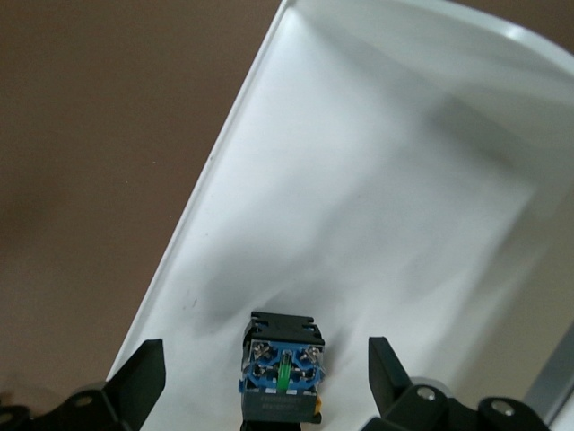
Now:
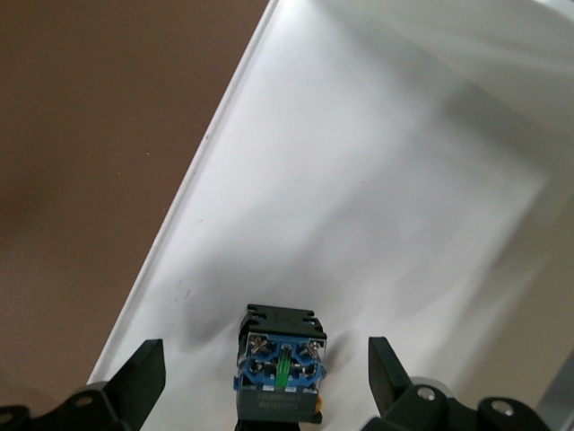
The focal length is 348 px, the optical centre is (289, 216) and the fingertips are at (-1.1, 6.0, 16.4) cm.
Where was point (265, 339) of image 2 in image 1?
[267, 346]
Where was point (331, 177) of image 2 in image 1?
[327, 189]
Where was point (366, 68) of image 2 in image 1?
[359, 89]
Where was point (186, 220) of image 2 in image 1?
[193, 234]
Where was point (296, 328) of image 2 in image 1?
[296, 334]
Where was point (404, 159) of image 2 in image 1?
[396, 169]
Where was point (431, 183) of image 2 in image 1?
[423, 190]
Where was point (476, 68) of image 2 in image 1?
[461, 87]
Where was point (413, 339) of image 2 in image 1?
[419, 324]
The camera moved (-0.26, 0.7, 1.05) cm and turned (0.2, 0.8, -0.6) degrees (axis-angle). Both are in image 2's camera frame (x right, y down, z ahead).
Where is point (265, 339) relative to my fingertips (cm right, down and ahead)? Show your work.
In image 1: (267, 346)
Lens distortion: small
Without the rotation = (267, 346) rotated by (-0.2, -0.8, 0.6) degrees = (261, 347)
Shift in y = 347 − 339 = 8 px, too small to triangulate
Depth ≈ 14.2 cm
Right of the camera = (x − centre x) × depth ÷ focal length = (265 − 289) × 14.2 ÷ 348 = -1.0 cm
Down from the camera = (y − centre y) × depth ÷ focal length = (339 − 216) × 14.2 ÷ 348 = 5.0 cm
From the fingertips = (right, down, depth) − fingertips = (-1.0, 5.0, 14.2) − (-1.1, 6.0, 16.4) = (0.1, -1.0, -2.2) cm
Between the fingers? maybe
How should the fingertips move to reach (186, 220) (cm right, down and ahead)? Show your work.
In image 1: (193, 234)
Lens distortion: small
Without the rotation = (193, 234) rotated by (-0.2, -0.8, 0.6) degrees = (188, 234)
Shift in y = 234 − 220 = 14 px
Pixels from centre = 234 − 216 = 18 px
Depth = (focal length × move down − pixels from centre × move ahead) ÷ shift = (348 × 0.7 − 18 × 1.05) ÷ 14 = (243.6 − 18.9) ÷ 14 = 224.7 ÷ 14 = 16.1 cm
Right of the camera = (x − centre x) × depth ÷ focal length = (186 − 289) × 16.1 ÷ 348 = -4.8 cm
Down from the camera = (y − centre y) × depth ÷ focal length = (220 − 216) × 16.1 ÷ 348 = 0.2 cm
From the fingertips = (right, down, depth) − fingertips = (-4.8, 0.2, 16.1) − (-1.1, 6.0, 16.4) = (-3.7, -5.8, -0.3) cm
Between the fingers? no
